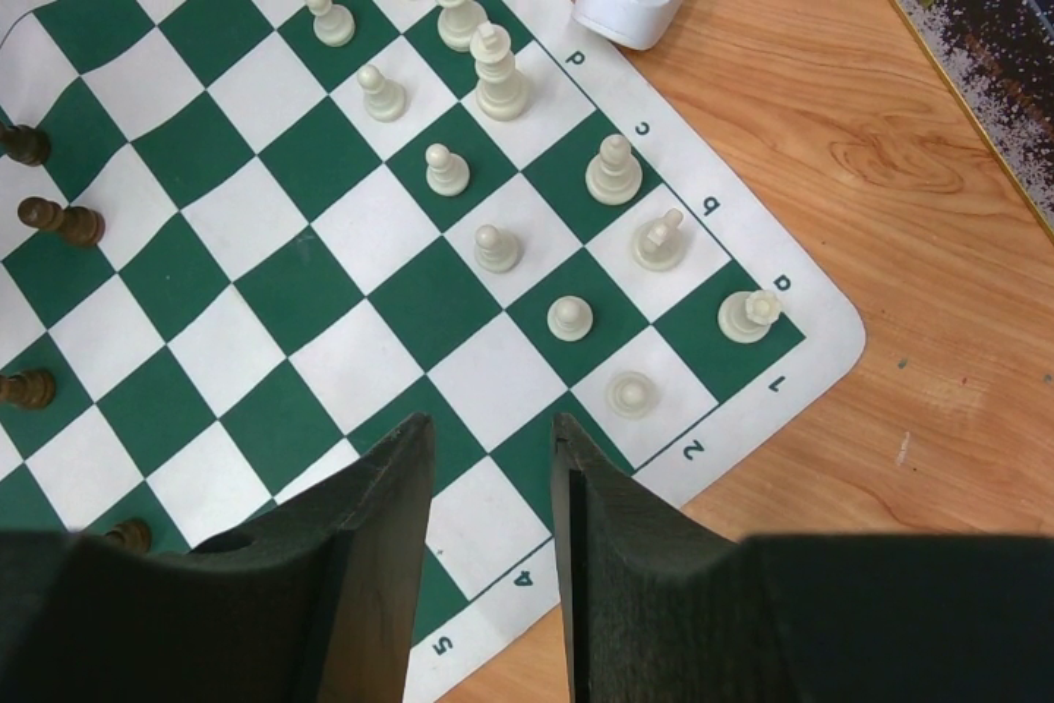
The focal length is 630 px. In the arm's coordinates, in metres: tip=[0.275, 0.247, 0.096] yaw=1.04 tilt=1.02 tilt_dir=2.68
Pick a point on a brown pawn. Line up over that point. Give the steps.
Brown pawn: pixel (27, 388)
Going straight down, the gripper lands at: (524, 434)
Offset right in the picture ≈ -0.188 m
Offset up in the picture ≈ 0.017 m
Picture right, in the arm's axes = (cos(yaw), sin(yaw)) = (cos(1.04), sin(1.04)) = (0.506, 0.862)
Picture up, in the arm's axes = (-sin(yaw), cos(yaw)) = (-0.862, 0.506)
Move = offset right * picture right + offset up * picture up = -0.188 * (0.506, 0.862) + 0.017 * (-0.862, 0.506) = (-0.110, -0.153) m
Goal = tip + move = (0.275, 0.247) + (-0.110, -0.153) = (0.165, 0.094) m
Distance to move = sqrt((-0.110)^2 + (-0.153)^2) = 0.188 m
Lined up already (within 0.02 m)? 0.188 >= 0.02, so no
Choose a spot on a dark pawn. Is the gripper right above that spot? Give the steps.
Dark pawn: pixel (27, 145)
Going straight down, the gripper lands at: (524, 434)
Offset right in the picture ≈ -0.198 m
Offset up in the picture ≈ 0.114 m
Picture right, in the arm's axes = (cos(yaw), sin(yaw)) = (cos(1.04), sin(1.04)) = (0.506, 0.862)
Picture up, in the arm's axes = (-sin(yaw), cos(yaw)) = (-0.862, 0.506)
Move = offset right * picture right + offset up * picture up = -0.198 * (0.506, 0.862) + 0.114 * (-0.862, 0.506) = (-0.198, -0.113) m
Goal = tip + move = (0.275, 0.247) + (-0.198, -0.113) = (0.077, 0.134) m
Distance to move = sqrt((-0.198)^2 + (-0.113)^2) = 0.228 m
Lined up (within 0.02 m)? 0.228 >= 0.02, so no
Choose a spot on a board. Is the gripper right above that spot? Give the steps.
Board: pixel (277, 314)
Going straight down, the gripper lands at: (524, 434)
Offset right in the picture ≈ -0.094 m
Offset up in the picture ≈ 0.046 m
Picture right, in the arm's axes = (cos(yaw), sin(yaw)) = (cos(1.04), sin(1.04)) = (0.506, 0.862)
Picture up, in the arm's axes = (-sin(yaw), cos(yaw)) = (-0.862, 0.506)
Move = offset right * picture right + offset up * picture up = -0.094 * (0.506, 0.862) + 0.046 * (-0.862, 0.506) = (-0.087, -0.058) m
Goal = tip + move = (0.275, 0.247) + (-0.087, -0.058) = (0.188, 0.189) m
Distance to move = sqrt((-0.087)^2 + (-0.058)^2) = 0.105 m
Lined up (within 0.02 m)? 0.105 >= 0.02, so no
